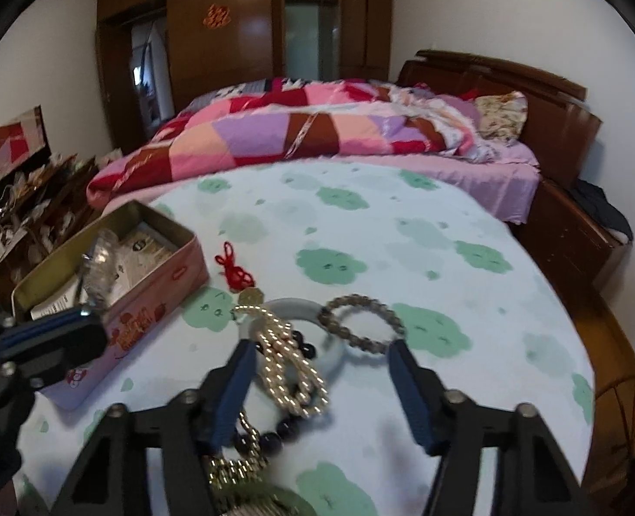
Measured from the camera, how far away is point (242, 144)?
0.76 metres

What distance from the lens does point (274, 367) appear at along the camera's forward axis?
14.0cm

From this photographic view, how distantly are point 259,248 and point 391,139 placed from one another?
0.83 meters

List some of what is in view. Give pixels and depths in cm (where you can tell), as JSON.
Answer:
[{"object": "pale jade bangle", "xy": [292, 308]}, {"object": "gold coin", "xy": [250, 297], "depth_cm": 21.8}, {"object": "cluttered shelf", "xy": [27, 207]}, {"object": "pearl strand", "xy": [292, 371]}, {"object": "grey bead bracelet", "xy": [361, 323]}, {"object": "pink patchwork quilt", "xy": [309, 128], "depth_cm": 81.0}]

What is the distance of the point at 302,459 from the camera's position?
0.12 m

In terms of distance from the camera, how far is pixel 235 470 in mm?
107

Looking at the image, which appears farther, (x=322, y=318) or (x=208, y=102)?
(x=208, y=102)

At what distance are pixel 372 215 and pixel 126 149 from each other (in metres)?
3.75

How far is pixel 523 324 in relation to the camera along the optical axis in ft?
0.59

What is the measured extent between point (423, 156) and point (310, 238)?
2.738ft

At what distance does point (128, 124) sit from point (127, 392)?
12.945ft

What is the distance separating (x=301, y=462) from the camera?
121mm

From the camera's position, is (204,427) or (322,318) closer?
(204,427)

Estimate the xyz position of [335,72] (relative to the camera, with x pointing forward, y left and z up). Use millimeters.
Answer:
(2598, -204, 2219)

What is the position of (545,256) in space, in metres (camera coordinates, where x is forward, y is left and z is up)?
(0.954, -1.123, 0.031)

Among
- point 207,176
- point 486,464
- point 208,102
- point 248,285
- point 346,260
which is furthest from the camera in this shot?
point 208,102

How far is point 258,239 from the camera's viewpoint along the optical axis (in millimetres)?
276

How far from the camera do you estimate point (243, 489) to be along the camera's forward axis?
92 mm
